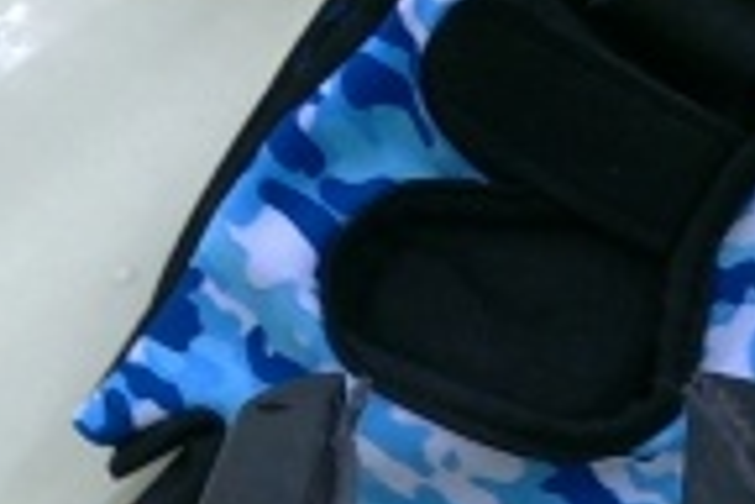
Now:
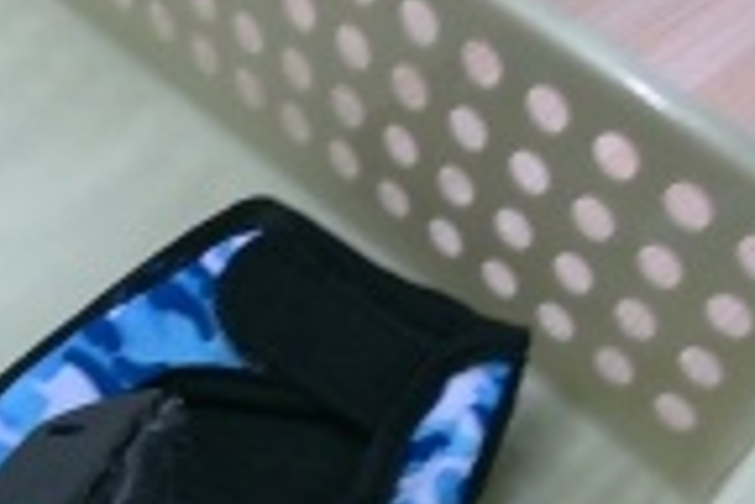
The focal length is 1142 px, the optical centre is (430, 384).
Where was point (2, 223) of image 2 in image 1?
[194, 103]
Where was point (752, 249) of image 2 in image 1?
out of view
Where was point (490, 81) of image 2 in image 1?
out of view
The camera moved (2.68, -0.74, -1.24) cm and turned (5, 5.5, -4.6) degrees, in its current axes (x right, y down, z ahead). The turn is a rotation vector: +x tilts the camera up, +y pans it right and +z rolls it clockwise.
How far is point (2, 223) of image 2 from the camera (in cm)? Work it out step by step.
Same point in image 1: (194, 103)
Lens distortion: small
Without the rotation = (194, 103) rotated by (-5, -5.5, 4.6) degrees = (102, 179)
Disparity in x = 102 - 2 = 100 px
Pixels from centre = 102 - 430 = -328 px
Depth = (focal length * move right - pixels from centre * move ahead) / disparity = (1142 * 2.68 - (-328) * (-1.24)) / 100 = (3060.56 - 406.72) / 100 = 2653.84 / 100 = 26.5 cm
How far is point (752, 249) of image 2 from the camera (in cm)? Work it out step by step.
Same point in image 1: out of view, so can't triangulate
Estimated depth ~ 18.6 cm
